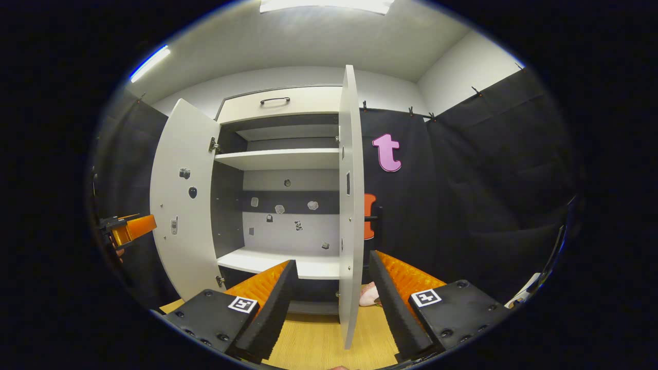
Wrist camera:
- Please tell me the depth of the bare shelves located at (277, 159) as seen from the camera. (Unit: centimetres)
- ~55.6 centimetres
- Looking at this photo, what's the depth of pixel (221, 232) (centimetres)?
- ~52.8 centimetres
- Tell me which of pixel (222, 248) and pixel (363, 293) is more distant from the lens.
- Pixel (363, 293)
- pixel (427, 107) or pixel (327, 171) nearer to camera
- Pixel (327, 171)
